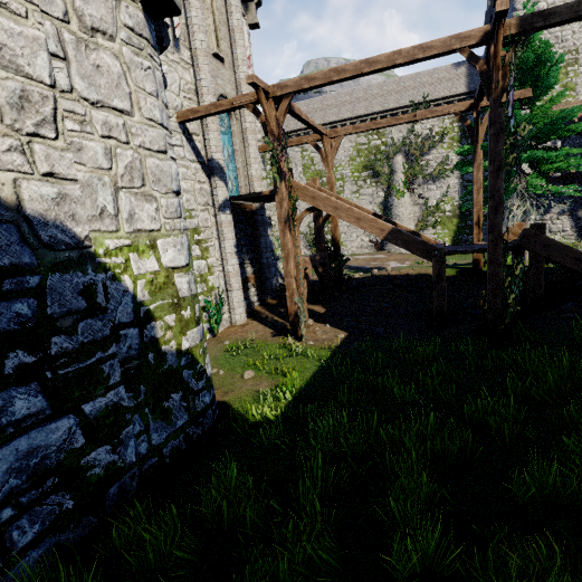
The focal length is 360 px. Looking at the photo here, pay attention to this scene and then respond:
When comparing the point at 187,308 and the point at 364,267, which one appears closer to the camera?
the point at 187,308

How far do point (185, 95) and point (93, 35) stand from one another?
346 inches

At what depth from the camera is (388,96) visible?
115 feet

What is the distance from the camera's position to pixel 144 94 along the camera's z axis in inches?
231

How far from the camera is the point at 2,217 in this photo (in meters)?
3.95

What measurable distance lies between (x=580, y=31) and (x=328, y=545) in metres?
38.2

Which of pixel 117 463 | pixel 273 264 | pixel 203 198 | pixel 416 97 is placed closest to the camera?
pixel 117 463

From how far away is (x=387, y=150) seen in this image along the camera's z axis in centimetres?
3627

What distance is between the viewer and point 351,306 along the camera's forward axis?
14756mm

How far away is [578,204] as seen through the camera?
93.8ft

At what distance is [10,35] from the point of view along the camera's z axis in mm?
4174

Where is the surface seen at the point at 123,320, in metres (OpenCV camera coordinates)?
(-2.38, 0.43, 5.22)

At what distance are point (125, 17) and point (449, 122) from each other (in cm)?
3492

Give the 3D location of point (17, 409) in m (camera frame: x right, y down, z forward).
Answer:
(-2.93, 1.28, 3.91)

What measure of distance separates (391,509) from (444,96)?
3751 centimetres

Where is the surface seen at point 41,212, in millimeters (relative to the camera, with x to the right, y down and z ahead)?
(-2841, -879, 4312)

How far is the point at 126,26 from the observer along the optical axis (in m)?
5.64

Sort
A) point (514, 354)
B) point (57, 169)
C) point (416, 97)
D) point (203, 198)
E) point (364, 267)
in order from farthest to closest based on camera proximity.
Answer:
point (416, 97) > point (364, 267) > point (203, 198) > point (514, 354) > point (57, 169)

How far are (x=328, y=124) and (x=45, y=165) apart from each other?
123 ft

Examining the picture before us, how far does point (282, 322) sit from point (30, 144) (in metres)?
10.8

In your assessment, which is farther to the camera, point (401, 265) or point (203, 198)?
point (401, 265)

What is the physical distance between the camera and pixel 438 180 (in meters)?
34.9

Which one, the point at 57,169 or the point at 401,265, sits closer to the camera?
the point at 57,169
